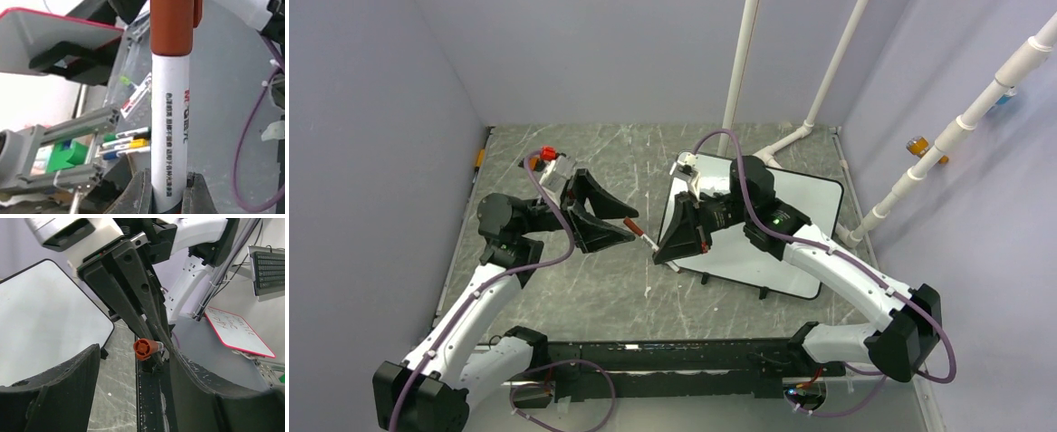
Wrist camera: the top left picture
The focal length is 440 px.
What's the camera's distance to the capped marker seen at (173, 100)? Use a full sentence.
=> The image puts the capped marker seen at (173, 100) at a depth of 0.114 m.
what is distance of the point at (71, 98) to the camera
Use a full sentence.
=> In this image, the depth of the point at (71, 98) is roughly 2.078 m.
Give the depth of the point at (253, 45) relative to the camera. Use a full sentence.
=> The estimated depth of the point at (253, 45) from the camera is 0.660 m.
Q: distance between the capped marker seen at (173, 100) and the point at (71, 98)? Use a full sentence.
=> A string stretched from the capped marker seen at (173, 100) to the point at (71, 98) would measure 1.990 m.
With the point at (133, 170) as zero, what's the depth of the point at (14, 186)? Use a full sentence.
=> Subtracting the depth of the point at (133, 170) from that of the point at (14, 186) gives 0.249 m.
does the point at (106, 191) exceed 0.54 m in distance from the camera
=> Yes
